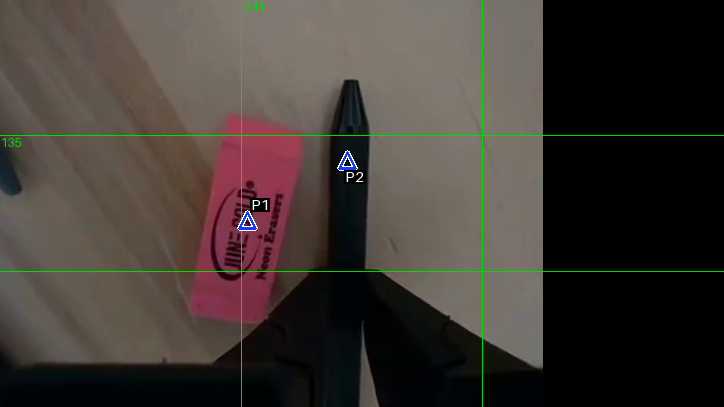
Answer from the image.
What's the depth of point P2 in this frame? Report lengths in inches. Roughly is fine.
3
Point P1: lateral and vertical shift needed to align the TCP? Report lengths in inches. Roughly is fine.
1 to the left, 1 up
